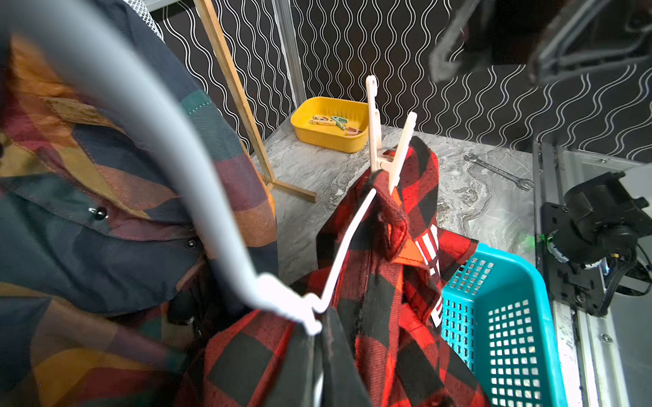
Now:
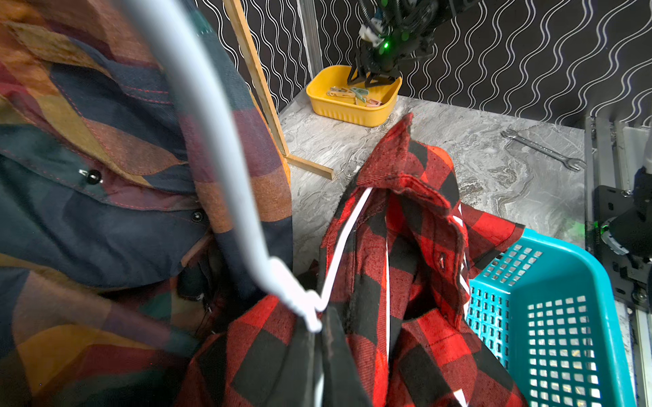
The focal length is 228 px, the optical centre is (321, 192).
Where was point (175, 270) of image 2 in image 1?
[170, 294]
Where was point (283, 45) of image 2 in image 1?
[269, 79]
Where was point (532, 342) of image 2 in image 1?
[492, 344]
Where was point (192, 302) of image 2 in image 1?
[181, 326]
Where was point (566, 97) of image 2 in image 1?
[516, 125]
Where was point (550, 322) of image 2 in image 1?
[504, 325]
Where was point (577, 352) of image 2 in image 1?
[523, 349]
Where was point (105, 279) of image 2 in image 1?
[106, 306]
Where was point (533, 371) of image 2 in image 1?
[493, 371]
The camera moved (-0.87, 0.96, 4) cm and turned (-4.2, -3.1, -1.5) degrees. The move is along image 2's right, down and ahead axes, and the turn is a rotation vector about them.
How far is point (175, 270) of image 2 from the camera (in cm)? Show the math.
Same point in image 1: (170, 294)
Lens distortion: small
With the camera's turn undone = (170, 294) rotated by (4.2, 3.1, 1.5) degrees = (189, 268)
Disparity in x = 189 - 175 = 14 px
Pixels from centre = 189 - 321 = -132 px
Depth = (focal length * move right - pixels from centre * move ahead) / disparity = (228 * (-0.87) - (-132) * 4) / 14 = (-198.36 - (-528)) / 14 = 329.64 / 14 = 23.5 cm
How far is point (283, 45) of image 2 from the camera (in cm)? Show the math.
Same point in image 1: (269, 79)
Lens distortion: small, but non-square pixels can throw off triangulation
Estimated depth: about 66.6 cm
